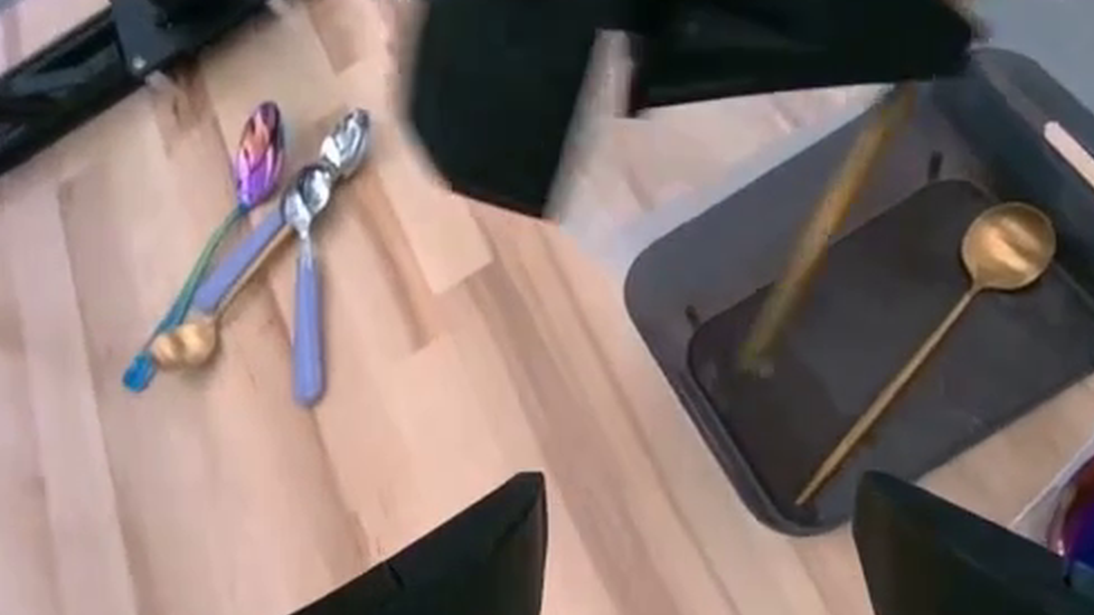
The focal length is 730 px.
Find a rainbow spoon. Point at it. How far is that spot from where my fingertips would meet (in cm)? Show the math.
Where the fingertips would meet: pixel (710, 496), depth ≈ 10.9 cm
Rainbow spoon: pixel (258, 157), depth ≈ 47.5 cm
Forward = object depth - fingertip depth = 47.5 - 10.9 = 36.6 cm
Right of the fingertips ≈ -26.4 cm
Down from the fingertips ≈ -16.1 cm
Distance = √(forward² + right² + down²) = √(36.6² + (-26.4)² + (-16.1)²) = 47.9 cm
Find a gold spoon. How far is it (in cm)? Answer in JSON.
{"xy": [1010, 242], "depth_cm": 34.0}
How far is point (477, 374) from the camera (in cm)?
41.0
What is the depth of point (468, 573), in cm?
7.0
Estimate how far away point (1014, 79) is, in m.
0.307
